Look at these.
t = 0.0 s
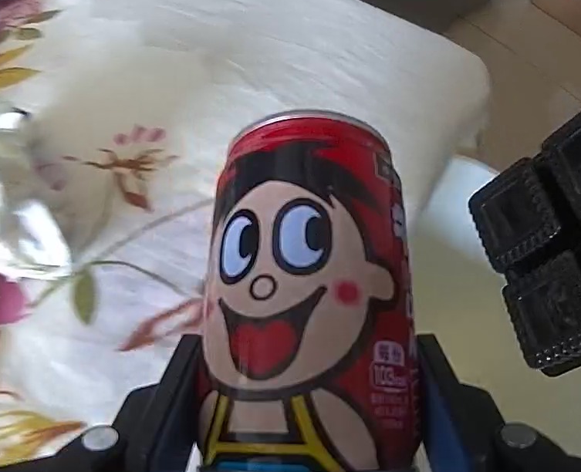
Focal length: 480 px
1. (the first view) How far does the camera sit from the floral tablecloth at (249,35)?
Roughly 29 centimetres from the viewpoint.
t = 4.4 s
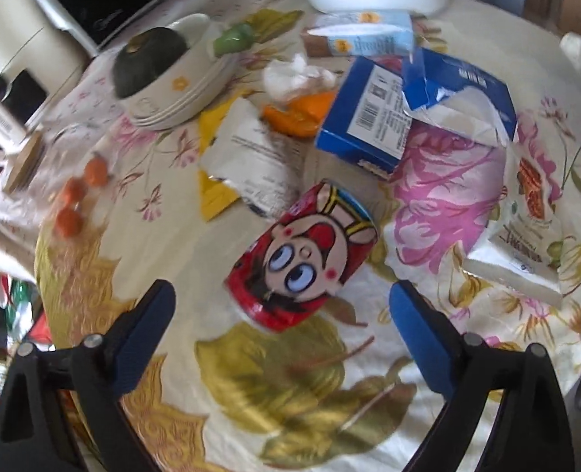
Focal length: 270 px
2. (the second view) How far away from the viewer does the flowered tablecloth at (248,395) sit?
Around 16 centimetres.
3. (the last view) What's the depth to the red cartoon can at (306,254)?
Estimated at 13 centimetres.
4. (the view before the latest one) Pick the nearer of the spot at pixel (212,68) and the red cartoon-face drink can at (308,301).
Pretty sure it's the red cartoon-face drink can at (308,301).
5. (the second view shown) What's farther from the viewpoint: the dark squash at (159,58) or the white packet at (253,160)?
I'd go with the dark squash.
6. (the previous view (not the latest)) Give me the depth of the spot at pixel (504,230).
About 21 centimetres from the camera.
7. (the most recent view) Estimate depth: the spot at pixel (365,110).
16 centimetres.
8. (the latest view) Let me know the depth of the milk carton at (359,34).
About 21 centimetres from the camera.
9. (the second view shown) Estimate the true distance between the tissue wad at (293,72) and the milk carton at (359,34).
About 9 centimetres, straight-line.
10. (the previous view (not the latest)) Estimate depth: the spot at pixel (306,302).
Roughly 9 centimetres from the viewpoint.
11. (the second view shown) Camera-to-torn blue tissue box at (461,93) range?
I'd say 15 centimetres.
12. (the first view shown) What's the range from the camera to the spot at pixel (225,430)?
9 centimetres from the camera.
